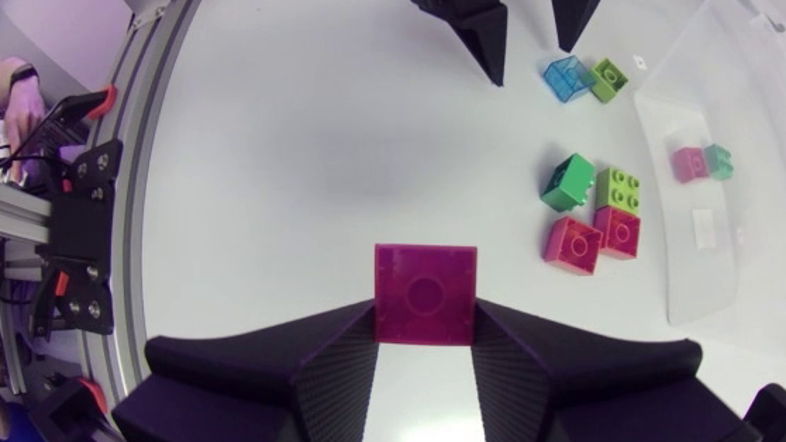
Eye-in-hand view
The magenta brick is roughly 1.2 inches across.
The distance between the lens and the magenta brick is 3.8 inches.
